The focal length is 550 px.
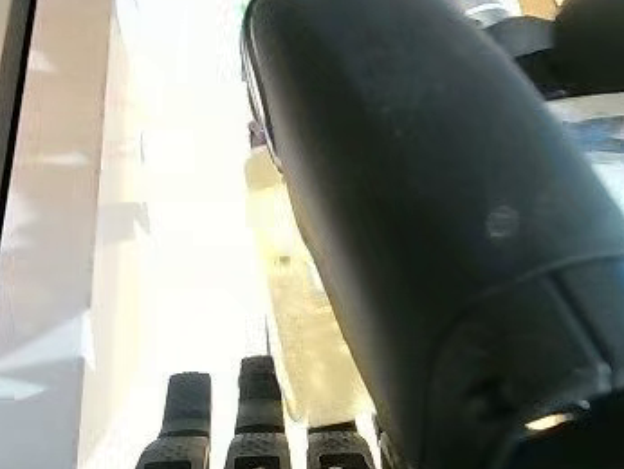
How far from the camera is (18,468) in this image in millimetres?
206

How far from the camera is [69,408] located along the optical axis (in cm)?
21.2

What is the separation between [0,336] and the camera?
231mm

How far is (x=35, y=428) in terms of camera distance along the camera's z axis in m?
0.211
